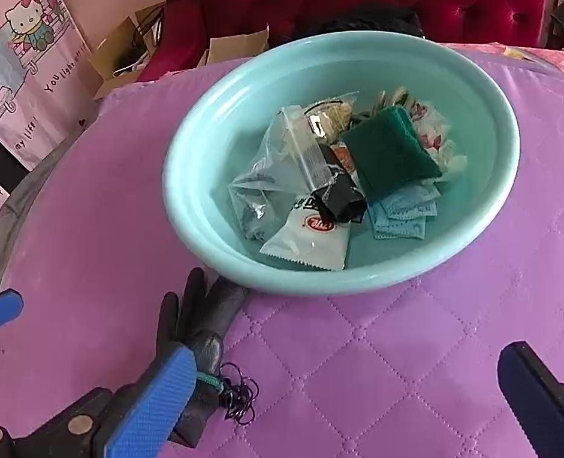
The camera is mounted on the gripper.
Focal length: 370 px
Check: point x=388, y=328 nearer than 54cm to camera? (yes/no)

yes

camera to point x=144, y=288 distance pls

33.9cm

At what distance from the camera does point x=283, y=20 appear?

102.1cm

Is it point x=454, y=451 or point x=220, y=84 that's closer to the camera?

point x=454, y=451

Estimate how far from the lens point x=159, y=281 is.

33.8cm

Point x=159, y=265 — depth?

34.8cm

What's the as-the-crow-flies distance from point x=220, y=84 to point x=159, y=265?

18.0cm

